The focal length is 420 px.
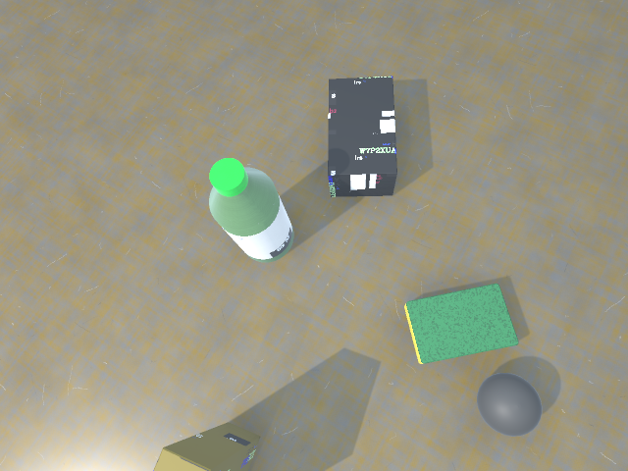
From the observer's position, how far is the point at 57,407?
1.532 feet

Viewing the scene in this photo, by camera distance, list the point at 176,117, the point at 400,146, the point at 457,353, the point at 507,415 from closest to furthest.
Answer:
the point at 507,415
the point at 457,353
the point at 400,146
the point at 176,117

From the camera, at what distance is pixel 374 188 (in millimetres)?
489

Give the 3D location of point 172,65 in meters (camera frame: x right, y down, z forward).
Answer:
(-0.205, -0.246, 0.603)

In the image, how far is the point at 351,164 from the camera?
1.503ft

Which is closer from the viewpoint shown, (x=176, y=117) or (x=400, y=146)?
(x=400, y=146)

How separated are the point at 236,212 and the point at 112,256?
238 mm

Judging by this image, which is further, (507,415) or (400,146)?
(400,146)

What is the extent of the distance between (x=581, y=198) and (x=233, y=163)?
40.3 cm

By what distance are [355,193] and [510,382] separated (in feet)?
0.843

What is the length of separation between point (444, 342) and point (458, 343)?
1.4 cm

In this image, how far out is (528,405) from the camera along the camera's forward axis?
374 millimetres

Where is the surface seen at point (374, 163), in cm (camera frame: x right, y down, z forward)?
(6.6, -7.9, 45.6)

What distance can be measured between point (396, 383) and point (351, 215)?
0.644 ft

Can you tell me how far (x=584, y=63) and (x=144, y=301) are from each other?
631mm

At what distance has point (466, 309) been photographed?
0.434 metres

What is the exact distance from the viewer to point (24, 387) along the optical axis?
478 millimetres

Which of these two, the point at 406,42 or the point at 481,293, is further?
the point at 406,42

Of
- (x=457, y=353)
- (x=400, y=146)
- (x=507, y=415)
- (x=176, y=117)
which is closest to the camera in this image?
(x=507, y=415)

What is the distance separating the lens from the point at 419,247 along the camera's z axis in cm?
48.5

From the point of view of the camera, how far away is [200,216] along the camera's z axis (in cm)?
52.4

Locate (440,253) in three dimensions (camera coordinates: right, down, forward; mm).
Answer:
(145, 21, 481)

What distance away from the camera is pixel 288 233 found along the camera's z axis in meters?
0.470
